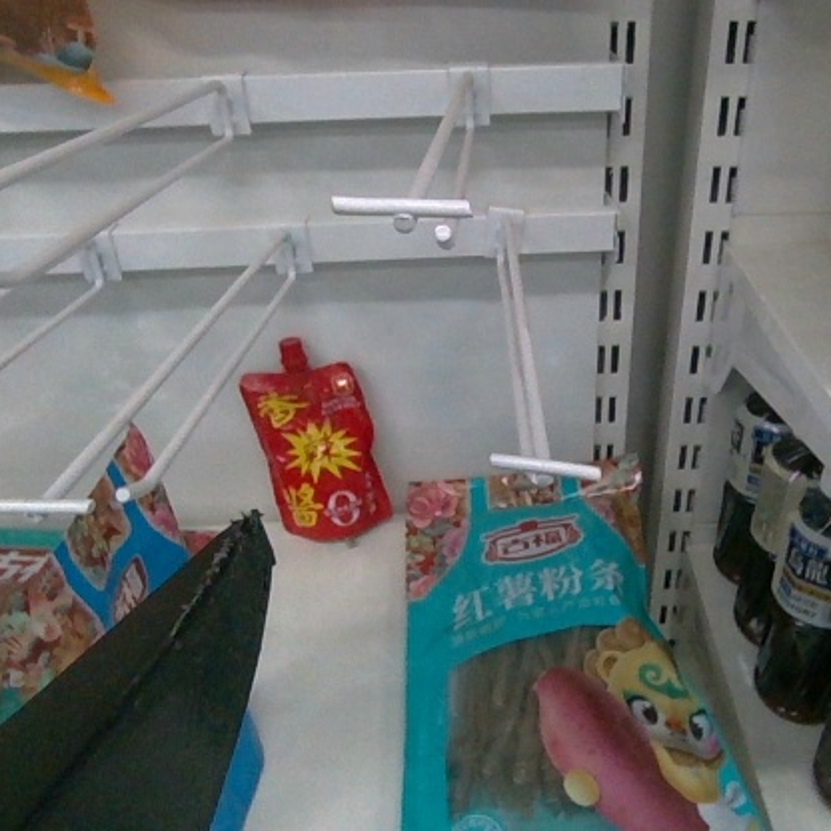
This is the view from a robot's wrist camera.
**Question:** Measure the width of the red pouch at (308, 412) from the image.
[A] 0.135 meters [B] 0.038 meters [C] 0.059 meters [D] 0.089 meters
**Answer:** D

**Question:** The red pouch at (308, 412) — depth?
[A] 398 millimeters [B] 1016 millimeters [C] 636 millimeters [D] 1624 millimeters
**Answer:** C

